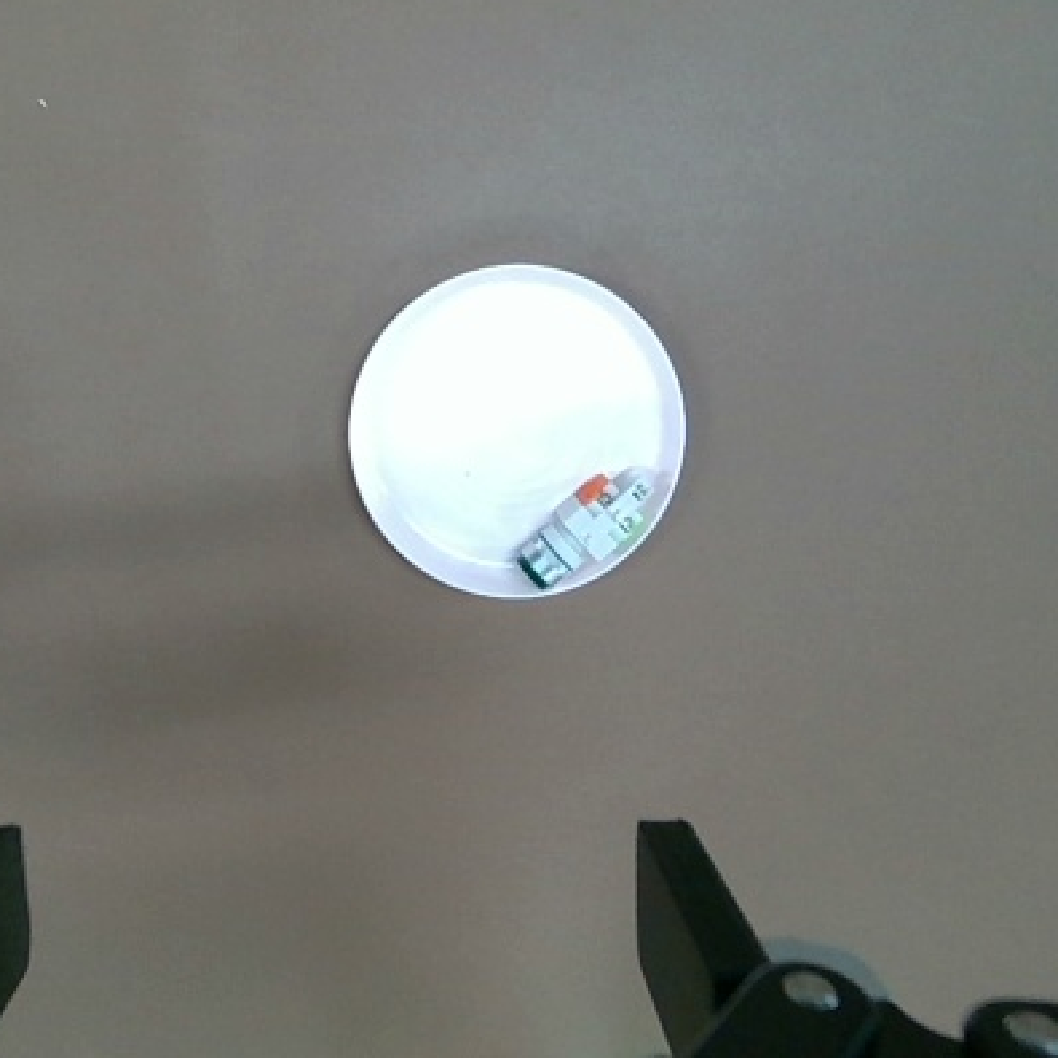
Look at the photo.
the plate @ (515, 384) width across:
18.5 centimeters
